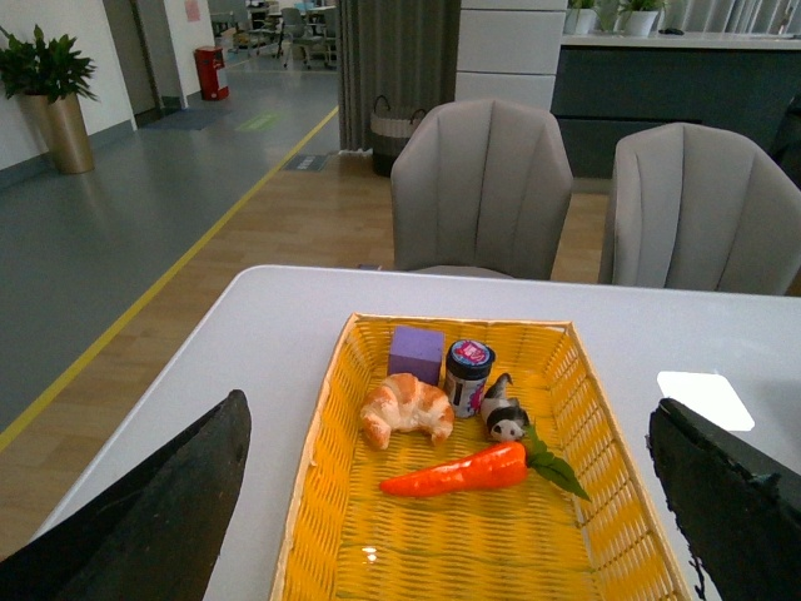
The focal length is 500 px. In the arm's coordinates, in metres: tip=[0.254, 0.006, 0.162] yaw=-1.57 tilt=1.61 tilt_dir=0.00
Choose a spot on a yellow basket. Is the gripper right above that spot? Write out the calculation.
Yellow basket: at (312, 501)
Where the gripper would land: below the picture
Error right in the picture ≈ -0.073 m
Error up in the picture ≈ 0.203 m
Picture right, in the arm's axes = (cos(yaw), sin(yaw)) = (cos(-1.57), sin(-1.57)) = (0.001, -1.000)
Picture up, in the arm's axes = (-sin(yaw), cos(yaw)) = (1.000, 0.001)
Move = error right × picture right + error up × picture up = -0.073 × (0.001, -1.000) + 0.203 × (1.000, 0.001) = (0.203, 0.073) m
Goal = tip + move = (0.254, 0.006) + (0.203, 0.073) = (0.457, 0.079) m
Length of the move = √(0.203² + 0.073²) = 0.216 m
Lined up (within 0.02 m)? 0.216 ≥ 0.02, so no
